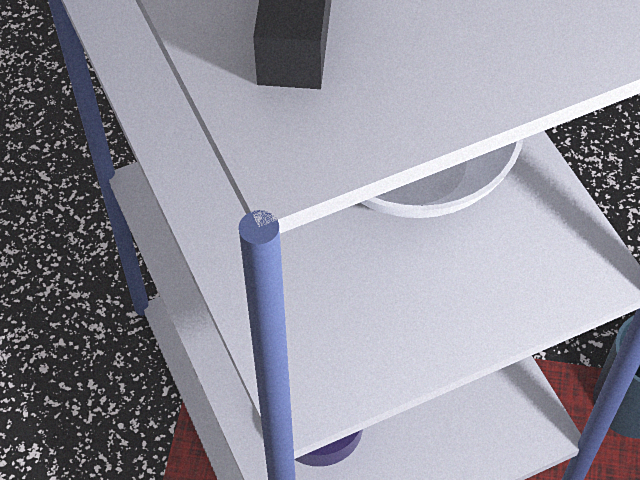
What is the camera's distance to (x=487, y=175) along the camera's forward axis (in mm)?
636

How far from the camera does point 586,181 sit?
1.157 metres

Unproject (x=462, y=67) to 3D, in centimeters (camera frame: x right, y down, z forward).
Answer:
(5.2, -6.3, 43.7)

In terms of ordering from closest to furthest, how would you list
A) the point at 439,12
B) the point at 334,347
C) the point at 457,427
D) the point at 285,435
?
the point at 439,12 < the point at 285,435 < the point at 334,347 < the point at 457,427

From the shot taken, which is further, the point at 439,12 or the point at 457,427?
the point at 457,427

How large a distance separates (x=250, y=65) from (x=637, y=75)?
140 millimetres

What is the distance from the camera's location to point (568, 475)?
82.0 centimetres

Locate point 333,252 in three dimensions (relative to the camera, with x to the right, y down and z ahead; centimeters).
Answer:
(0.7, 0.7, 63.0)

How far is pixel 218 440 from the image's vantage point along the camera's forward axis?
100.4 centimetres

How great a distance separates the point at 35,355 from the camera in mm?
1060

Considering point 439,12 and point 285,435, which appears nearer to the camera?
point 439,12

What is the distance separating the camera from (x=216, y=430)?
1.009 meters

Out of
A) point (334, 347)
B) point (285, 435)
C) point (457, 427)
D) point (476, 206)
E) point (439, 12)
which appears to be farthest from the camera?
point (457, 427)

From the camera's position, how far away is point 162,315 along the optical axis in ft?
3.505

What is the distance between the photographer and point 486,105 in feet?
1.401

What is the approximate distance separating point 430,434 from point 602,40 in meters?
0.403

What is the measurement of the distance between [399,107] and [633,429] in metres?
0.650

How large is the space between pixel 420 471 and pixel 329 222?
218 mm

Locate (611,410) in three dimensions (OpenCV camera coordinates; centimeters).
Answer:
(17.5, 10.2, 72.2)

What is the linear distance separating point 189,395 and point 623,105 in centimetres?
52.6

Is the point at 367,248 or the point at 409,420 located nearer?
the point at 367,248

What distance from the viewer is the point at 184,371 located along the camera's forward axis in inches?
40.89

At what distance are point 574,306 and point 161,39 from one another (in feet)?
0.899
